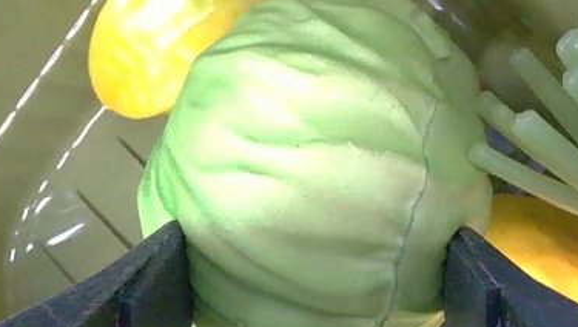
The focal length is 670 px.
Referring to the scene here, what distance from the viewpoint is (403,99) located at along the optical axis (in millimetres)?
130

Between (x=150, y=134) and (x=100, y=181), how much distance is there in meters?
0.032

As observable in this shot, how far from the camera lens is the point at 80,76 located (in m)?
0.275

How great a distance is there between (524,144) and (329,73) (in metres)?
0.046

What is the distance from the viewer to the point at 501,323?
92 millimetres

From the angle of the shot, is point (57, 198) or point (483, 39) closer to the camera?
point (483, 39)

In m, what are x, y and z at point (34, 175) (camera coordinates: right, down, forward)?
(-0.109, 0.005, 0.300)

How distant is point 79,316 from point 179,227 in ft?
0.150

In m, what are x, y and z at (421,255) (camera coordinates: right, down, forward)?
(0.026, 0.018, 0.130)

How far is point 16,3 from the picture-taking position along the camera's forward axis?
226 millimetres

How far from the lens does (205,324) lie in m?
0.139

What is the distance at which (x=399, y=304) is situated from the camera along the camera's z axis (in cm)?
13.1

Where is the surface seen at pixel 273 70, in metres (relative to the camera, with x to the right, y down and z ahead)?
(-0.003, -0.018, 0.132)

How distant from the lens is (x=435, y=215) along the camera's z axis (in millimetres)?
129

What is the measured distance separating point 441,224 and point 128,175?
19.1 cm

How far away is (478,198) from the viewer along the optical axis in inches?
5.47

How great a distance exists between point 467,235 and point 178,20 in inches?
5.15

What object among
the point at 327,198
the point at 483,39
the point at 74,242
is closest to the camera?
the point at 327,198

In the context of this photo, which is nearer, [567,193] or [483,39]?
[567,193]

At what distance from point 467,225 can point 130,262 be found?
0.068 meters

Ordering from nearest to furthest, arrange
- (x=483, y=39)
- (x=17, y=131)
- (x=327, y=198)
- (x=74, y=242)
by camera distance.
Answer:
(x=327, y=198), (x=483, y=39), (x=17, y=131), (x=74, y=242)

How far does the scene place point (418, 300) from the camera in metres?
0.133

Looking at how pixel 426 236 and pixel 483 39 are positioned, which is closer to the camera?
pixel 426 236
